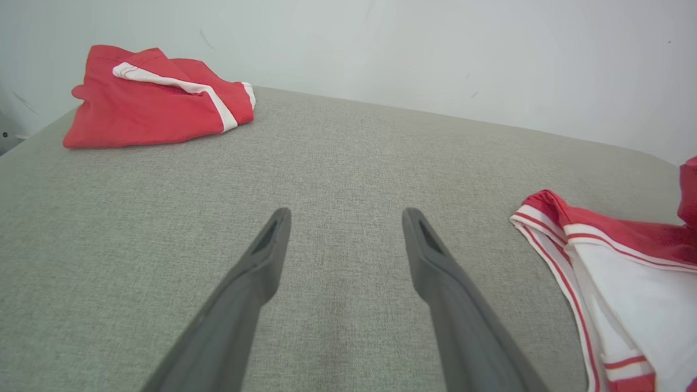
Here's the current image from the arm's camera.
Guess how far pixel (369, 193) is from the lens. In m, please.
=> 0.251
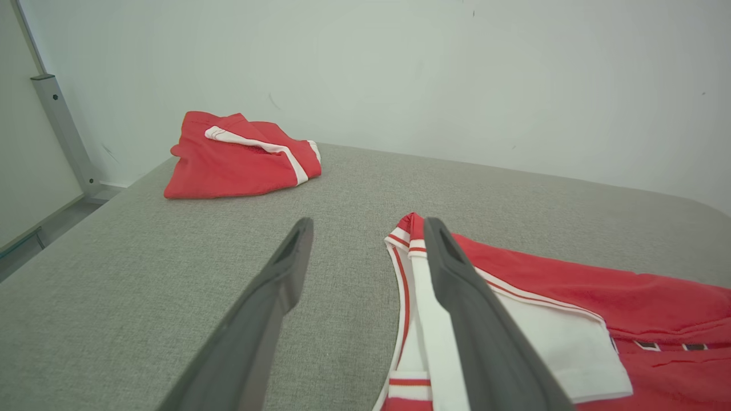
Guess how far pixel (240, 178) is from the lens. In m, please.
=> 0.312
